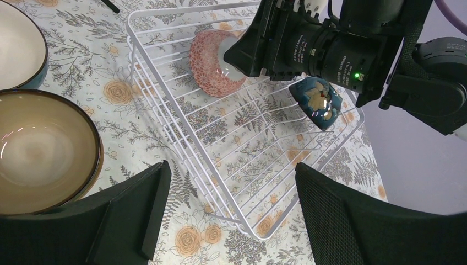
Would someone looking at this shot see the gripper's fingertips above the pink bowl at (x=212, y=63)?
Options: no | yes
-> no
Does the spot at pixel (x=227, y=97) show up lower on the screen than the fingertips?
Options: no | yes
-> no
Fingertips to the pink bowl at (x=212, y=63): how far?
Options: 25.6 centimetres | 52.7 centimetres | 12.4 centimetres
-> 25.6 centimetres
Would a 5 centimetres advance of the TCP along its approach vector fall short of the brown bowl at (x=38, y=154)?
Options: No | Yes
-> Yes
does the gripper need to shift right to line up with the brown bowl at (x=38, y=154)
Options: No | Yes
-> No
